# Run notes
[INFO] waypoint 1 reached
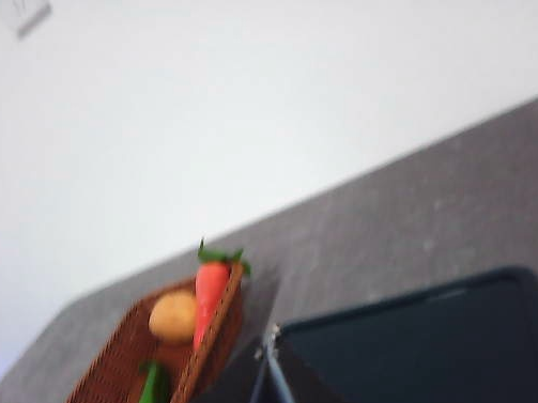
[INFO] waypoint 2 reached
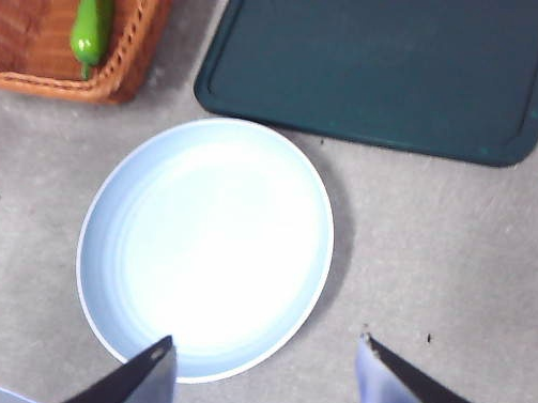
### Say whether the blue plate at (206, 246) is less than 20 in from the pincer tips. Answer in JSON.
{"answer": true}

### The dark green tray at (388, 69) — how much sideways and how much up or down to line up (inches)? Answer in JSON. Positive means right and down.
{"right_in": 3.6, "down_in": -2.8}

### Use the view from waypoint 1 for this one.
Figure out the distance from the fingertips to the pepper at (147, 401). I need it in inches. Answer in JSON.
{"answer_in": 15.7}

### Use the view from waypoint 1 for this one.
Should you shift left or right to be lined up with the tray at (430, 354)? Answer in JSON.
{"answer": "right"}

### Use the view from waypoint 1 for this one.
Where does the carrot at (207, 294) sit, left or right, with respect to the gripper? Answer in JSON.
{"answer": "left"}

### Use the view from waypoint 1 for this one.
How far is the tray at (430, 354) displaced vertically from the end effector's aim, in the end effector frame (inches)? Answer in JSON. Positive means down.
{"down_in": 5.8}

